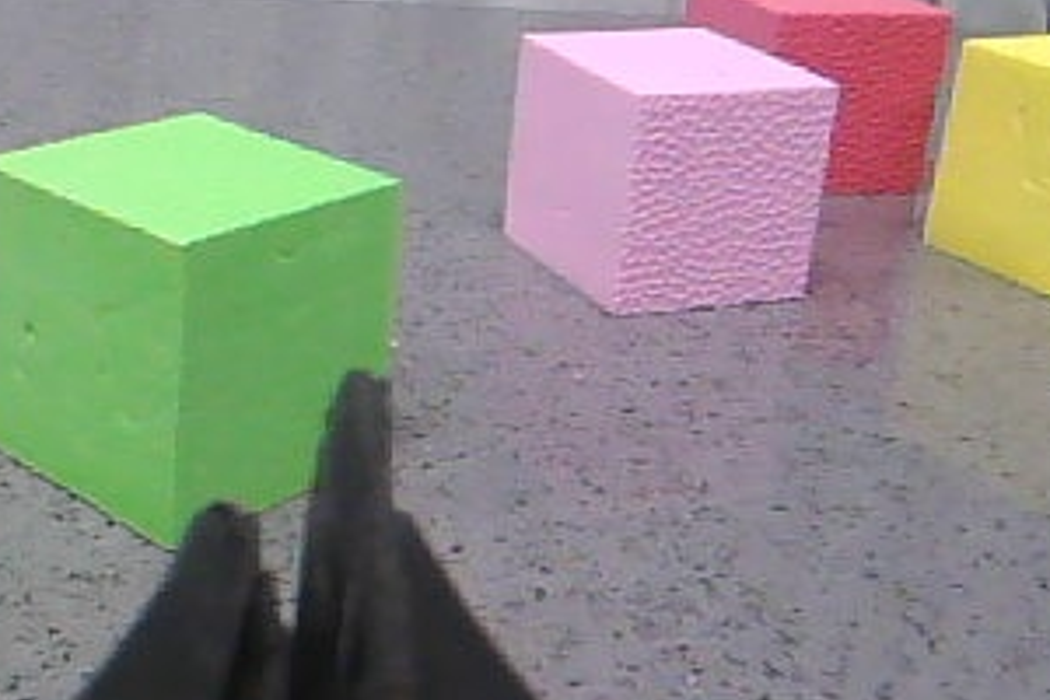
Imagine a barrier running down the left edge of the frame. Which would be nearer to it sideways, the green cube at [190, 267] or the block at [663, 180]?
The green cube

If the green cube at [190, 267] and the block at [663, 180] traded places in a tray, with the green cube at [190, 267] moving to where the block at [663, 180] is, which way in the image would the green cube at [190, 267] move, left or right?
Right

